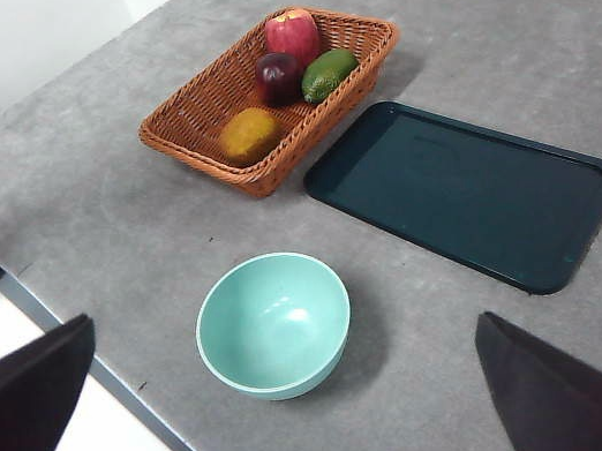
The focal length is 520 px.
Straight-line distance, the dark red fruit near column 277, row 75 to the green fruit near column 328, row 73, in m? 0.059 m
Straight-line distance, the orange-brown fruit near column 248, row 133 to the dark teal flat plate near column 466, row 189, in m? 0.227 m
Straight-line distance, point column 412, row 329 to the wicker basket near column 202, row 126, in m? 0.360 m
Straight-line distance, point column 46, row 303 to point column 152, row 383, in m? 0.162 m
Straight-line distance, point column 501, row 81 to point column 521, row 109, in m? 0.054 m
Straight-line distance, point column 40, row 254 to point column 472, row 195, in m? 0.459 m
